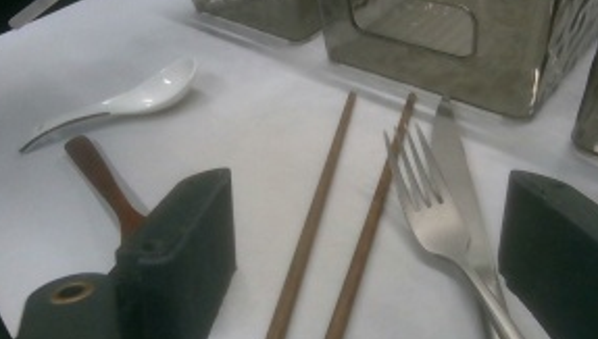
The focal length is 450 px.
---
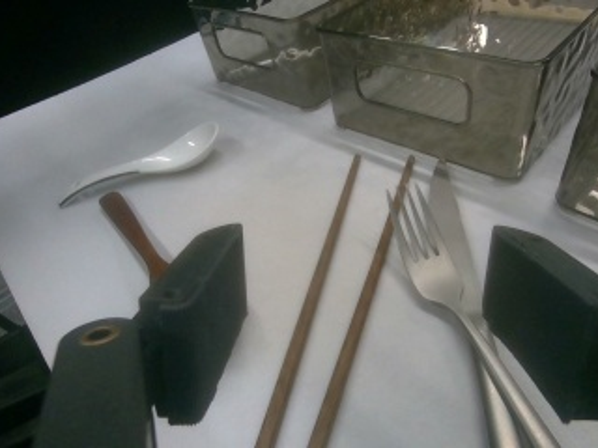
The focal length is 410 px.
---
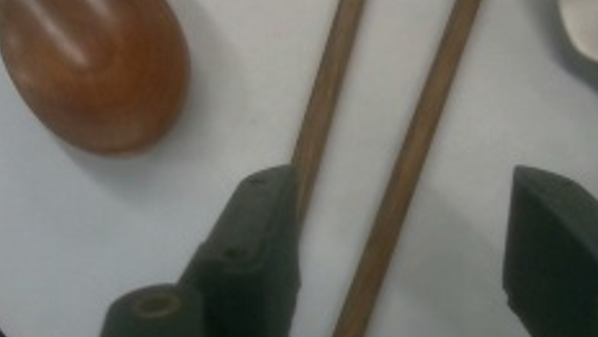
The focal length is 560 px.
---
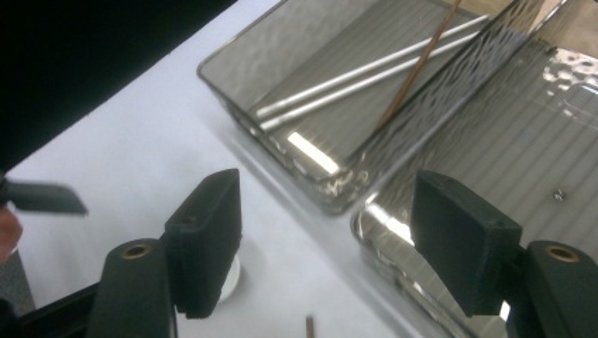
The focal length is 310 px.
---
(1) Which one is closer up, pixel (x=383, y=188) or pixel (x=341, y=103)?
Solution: pixel (x=383, y=188)
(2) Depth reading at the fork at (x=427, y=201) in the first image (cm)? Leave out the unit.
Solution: 20.9
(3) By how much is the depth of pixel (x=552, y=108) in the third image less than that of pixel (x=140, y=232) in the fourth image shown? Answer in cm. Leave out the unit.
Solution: 15.2
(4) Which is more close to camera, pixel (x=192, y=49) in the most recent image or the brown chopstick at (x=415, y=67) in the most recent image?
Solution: brown chopstick at (x=415, y=67) in the most recent image
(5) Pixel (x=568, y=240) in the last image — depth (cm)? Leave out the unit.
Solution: 20.5
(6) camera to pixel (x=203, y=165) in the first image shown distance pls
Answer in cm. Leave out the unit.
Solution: 27.3
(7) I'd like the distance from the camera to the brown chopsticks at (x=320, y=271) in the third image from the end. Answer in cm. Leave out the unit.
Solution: 22.1
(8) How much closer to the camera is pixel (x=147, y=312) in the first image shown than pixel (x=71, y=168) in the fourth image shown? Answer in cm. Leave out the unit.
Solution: 26.6
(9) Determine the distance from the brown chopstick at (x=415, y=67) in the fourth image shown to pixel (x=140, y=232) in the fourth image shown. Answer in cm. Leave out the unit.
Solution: 30.2
